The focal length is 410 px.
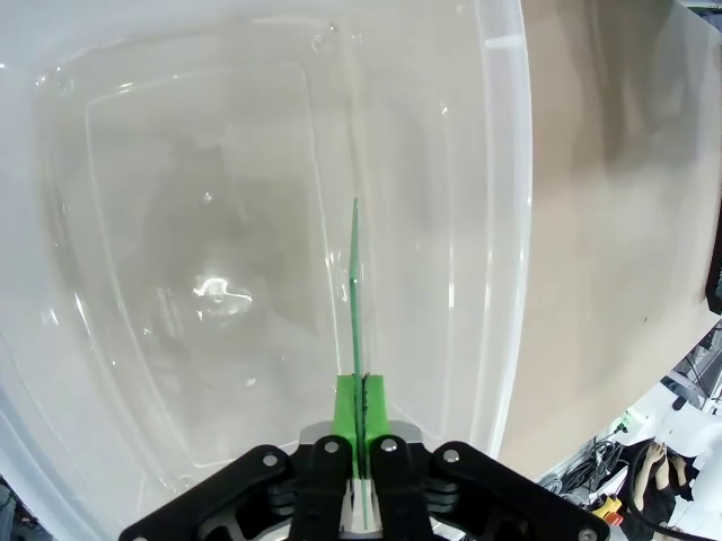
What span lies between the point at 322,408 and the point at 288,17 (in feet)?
0.77

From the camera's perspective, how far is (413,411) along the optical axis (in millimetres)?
302

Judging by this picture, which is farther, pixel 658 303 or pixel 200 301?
pixel 658 303

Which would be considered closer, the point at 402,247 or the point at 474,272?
the point at 402,247

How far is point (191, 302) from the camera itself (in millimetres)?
201

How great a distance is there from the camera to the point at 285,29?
171 millimetres

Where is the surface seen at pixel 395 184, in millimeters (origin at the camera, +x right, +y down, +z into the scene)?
(19, -51, 227)

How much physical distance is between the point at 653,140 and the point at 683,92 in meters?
0.11

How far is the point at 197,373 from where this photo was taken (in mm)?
217

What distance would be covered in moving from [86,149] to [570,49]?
32.3cm

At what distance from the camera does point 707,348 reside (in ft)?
4.77

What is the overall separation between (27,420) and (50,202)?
0.458 ft

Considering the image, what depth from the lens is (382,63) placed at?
0.20m

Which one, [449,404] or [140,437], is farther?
[449,404]

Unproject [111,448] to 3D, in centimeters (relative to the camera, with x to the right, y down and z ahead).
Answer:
(-15.8, 10.9, 20.4)

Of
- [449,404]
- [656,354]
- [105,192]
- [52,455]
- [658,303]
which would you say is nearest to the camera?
[105,192]

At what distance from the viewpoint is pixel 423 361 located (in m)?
0.29

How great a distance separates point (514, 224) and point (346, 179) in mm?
100

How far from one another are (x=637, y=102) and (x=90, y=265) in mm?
449

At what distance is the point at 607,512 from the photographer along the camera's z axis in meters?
0.95

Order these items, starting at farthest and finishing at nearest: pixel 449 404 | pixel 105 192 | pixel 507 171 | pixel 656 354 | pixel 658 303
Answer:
pixel 656 354 → pixel 658 303 → pixel 449 404 → pixel 105 192 → pixel 507 171

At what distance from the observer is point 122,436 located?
0.673 feet

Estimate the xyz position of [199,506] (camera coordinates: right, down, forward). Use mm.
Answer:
(-38, 54, 79)
